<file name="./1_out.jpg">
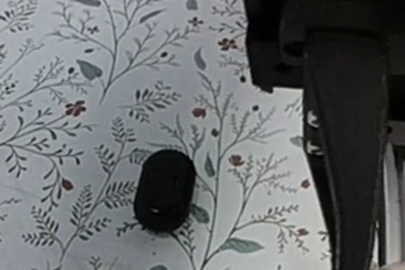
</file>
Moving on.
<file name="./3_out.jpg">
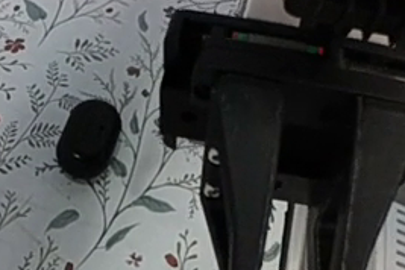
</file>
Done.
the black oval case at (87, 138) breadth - 3.9 cm
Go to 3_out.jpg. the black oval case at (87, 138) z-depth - 35.9 cm
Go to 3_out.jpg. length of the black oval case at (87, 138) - 6.2 cm
